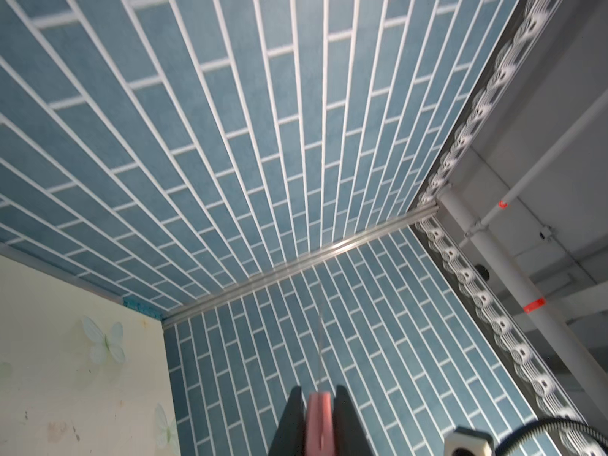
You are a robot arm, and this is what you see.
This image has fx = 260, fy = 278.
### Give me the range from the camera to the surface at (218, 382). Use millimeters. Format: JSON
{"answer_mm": 689}

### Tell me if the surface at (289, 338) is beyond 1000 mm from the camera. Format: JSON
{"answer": false}

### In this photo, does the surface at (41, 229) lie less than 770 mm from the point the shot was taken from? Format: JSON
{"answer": true}

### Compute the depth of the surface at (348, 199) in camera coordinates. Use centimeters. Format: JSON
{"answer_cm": 66.3}

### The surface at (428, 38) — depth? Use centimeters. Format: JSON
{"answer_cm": 39.5}

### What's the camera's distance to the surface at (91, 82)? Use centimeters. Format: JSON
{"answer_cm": 29.9}

